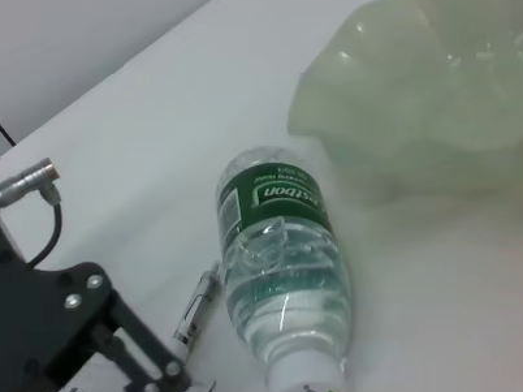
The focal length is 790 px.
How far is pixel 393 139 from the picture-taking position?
0.47m

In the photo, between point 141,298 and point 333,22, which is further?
point 333,22

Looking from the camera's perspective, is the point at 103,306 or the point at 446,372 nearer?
the point at 103,306

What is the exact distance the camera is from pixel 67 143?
0.76 metres

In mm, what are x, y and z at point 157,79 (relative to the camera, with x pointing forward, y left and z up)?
(777, 102, 114)

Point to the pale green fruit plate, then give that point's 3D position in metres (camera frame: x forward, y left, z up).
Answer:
[443,90], at (0.506, -0.113, 0.066)

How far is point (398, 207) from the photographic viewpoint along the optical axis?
1.441 ft

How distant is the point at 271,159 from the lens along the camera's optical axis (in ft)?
1.43

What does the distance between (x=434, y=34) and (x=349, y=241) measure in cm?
16.2

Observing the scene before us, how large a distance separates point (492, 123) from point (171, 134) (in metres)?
0.29

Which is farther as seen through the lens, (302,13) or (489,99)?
(302,13)

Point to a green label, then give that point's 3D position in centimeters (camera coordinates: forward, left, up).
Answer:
[275,194], at (40.1, -0.7, 0.1)

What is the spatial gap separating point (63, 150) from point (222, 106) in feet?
0.62

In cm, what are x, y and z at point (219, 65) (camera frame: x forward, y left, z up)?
(72.8, 3.9, 12.0)

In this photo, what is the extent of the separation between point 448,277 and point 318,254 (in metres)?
0.07

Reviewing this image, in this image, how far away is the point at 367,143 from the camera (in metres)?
0.46

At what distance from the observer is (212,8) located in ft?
2.84

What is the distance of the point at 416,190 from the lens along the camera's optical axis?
0.44m

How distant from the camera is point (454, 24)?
0.51 m
